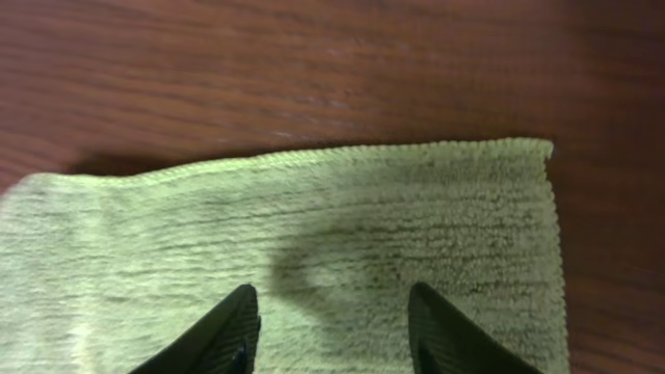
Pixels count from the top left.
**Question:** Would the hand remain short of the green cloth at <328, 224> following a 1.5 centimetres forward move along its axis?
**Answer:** yep

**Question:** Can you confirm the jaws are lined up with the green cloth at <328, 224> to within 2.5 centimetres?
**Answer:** yep

